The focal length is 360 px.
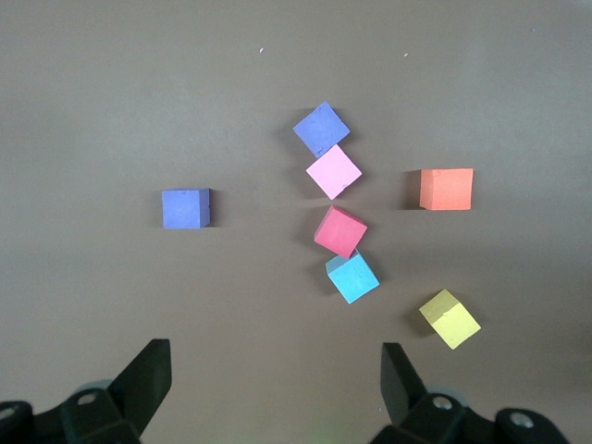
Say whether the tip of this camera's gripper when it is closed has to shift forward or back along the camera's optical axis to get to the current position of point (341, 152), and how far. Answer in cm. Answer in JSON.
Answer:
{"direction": "forward", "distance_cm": 36.7}

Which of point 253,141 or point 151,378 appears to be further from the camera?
point 253,141

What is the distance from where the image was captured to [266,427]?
68.4cm

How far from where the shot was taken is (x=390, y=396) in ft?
0.442

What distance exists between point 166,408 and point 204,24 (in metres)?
0.686

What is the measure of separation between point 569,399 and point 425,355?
28.0cm

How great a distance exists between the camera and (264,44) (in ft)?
1.851

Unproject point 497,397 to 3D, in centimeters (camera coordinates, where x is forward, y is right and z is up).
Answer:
(66.1, 36.9, -31.9)

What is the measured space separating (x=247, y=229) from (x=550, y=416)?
0.661m

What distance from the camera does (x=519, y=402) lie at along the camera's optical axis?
662 millimetres

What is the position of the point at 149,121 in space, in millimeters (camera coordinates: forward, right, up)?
(588, -247, 172)

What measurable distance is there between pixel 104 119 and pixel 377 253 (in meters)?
0.512

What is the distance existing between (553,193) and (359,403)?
19.86 inches

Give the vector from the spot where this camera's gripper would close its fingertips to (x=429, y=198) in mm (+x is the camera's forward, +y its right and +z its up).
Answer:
(393, 214, 105)

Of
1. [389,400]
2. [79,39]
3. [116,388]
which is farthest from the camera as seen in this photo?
[79,39]

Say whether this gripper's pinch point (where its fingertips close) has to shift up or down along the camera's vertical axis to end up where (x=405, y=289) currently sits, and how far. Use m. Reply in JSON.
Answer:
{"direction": "down", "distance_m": 0.049}

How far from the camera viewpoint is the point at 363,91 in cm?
57.4

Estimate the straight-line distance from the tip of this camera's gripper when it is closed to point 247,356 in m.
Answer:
0.532

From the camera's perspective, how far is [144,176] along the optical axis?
0.604 metres

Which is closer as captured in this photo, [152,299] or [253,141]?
[253,141]

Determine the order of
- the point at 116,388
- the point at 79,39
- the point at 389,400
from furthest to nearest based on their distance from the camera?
the point at 79,39 > the point at 389,400 > the point at 116,388

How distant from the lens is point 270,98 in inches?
22.79

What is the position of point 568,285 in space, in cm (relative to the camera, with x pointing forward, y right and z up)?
(62.1, 47.1, -10.4)

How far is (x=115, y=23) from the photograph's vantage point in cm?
56.3

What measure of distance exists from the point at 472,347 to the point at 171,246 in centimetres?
56.8

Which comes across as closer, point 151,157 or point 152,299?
point 151,157

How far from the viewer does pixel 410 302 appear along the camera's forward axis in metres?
0.635
